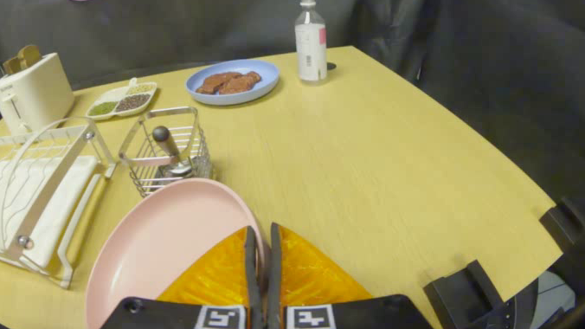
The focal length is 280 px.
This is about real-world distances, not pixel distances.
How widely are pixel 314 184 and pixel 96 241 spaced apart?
297mm

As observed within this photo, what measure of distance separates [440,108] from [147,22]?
33.36 inches

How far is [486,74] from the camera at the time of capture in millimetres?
701

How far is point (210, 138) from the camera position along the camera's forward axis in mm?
460

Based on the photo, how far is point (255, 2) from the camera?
710mm

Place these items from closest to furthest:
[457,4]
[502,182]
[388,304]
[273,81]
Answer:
[388,304] < [502,182] < [273,81] < [457,4]

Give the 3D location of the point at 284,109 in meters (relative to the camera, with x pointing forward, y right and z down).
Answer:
(0.514, -0.015, -0.116)

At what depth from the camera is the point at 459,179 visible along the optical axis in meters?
0.350

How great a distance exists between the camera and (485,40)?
645 mm

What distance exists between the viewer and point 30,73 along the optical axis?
37.6 cm

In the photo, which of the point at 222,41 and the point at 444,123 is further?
the point at 222,41

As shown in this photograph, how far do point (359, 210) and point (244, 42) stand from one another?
714 mm

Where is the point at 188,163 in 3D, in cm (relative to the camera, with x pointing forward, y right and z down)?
(31.1, -11.9, 0.1)

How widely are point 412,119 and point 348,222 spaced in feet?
0.828

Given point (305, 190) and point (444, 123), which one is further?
point (444, 123)

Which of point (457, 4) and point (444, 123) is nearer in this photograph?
point (444, 123)

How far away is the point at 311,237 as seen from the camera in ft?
1.024

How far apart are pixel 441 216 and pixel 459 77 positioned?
744 millimetres

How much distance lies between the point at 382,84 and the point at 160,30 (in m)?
0.682

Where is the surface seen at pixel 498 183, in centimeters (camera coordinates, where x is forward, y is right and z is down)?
(33.1, 29.7, 4.8)

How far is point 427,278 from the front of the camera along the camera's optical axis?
254 mm

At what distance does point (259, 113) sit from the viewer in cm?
50.8

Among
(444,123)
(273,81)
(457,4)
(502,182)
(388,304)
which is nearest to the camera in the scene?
(388,304)
